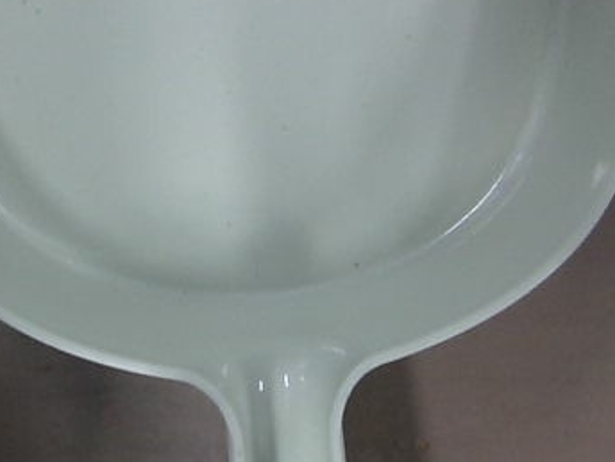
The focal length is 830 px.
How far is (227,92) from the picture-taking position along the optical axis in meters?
0.272

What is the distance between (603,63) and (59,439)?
0.204 meters

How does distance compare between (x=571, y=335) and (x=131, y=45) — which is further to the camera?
(x=571, y=335)

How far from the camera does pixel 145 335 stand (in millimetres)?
226

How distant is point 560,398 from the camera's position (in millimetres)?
289

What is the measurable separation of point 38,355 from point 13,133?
2.88 inches

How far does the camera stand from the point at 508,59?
0.909 ft

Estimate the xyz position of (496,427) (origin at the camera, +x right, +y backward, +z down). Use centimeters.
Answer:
(6.4, -28.7, 6.7)

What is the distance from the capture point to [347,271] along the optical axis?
0.276 m

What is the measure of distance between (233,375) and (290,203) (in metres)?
0.076

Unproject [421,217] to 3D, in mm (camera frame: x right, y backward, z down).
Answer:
(37, -278, -4)

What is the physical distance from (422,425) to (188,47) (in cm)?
14.7

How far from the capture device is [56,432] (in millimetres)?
269

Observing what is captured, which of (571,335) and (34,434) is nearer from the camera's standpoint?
(34,434)

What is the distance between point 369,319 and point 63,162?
0.111 metres

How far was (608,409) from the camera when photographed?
29.1cm

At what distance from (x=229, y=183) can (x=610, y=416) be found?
15.2cm

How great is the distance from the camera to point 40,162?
26.4 cm

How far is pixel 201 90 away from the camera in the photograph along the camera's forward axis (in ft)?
0.888

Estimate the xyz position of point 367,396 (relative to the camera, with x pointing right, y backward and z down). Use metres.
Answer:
(0.020, -0.281, 0.056)
